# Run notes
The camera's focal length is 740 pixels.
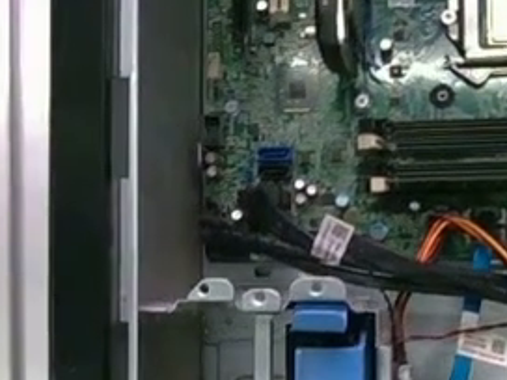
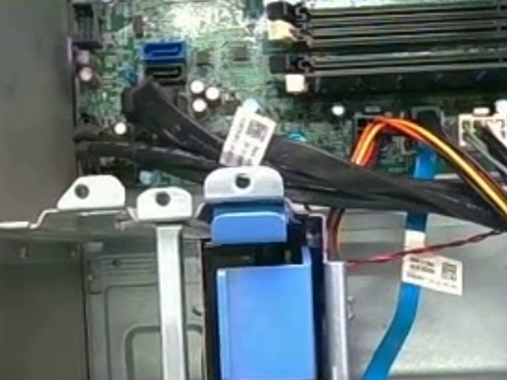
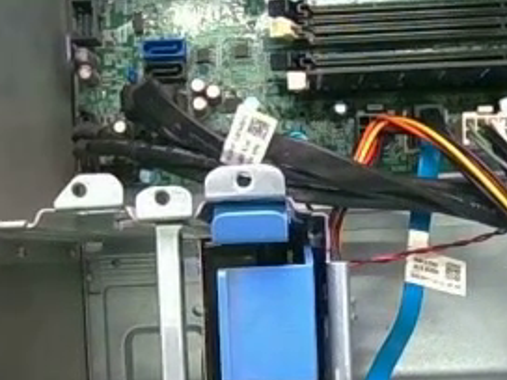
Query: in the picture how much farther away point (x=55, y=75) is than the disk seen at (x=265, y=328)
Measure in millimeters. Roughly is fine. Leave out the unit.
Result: 122
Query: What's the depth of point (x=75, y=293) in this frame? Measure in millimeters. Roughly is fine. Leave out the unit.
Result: 303
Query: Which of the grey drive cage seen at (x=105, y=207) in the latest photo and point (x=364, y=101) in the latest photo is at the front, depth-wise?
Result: grey drive cage seen at (x=105, y=207) in the latest photo
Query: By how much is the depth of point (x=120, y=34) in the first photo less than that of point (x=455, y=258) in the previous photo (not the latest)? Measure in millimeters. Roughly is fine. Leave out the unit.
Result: 77
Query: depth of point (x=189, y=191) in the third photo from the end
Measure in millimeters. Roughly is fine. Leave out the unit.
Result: 364
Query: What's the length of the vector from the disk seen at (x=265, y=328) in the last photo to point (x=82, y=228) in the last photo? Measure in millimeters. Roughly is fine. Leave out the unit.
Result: 60
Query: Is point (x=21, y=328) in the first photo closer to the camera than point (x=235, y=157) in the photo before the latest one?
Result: no
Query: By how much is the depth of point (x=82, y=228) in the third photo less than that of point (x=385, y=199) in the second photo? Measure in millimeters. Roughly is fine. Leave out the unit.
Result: 55
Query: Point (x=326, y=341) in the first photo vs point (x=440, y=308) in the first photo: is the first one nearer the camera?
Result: yes
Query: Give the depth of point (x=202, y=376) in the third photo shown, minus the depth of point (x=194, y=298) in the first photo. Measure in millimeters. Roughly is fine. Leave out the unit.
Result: -68
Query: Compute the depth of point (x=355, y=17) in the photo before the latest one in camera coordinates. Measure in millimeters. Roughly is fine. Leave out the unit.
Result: 304
